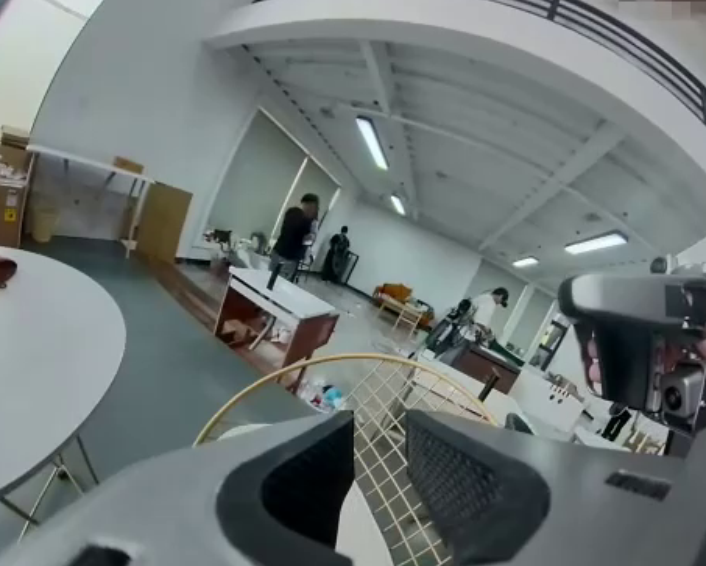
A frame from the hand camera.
<question>How much greater is the camera distance to point (x=483, y=192) than to point (x=476, y=119)? [m] Return JSON.</question>
<answer>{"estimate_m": 1.3}</answer>
<question>Who's farther from the camera here, point (x=549, y=178) or point (x=357, y=189)? Return JSON.</question>
<answer>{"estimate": "point (x=357, y=189)"}</answer>
<question>How much extra distance from the camera does point (x=326, y=223) have compared with point (x=228, y=184)? [m] Return JSON.</question>
<answer>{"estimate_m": 2.5}</answer>
<question>Is point (x=315, y=180) nearer than 2.2 m to the camera or not? Return JSON.</question>
<answer>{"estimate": false}</answer>
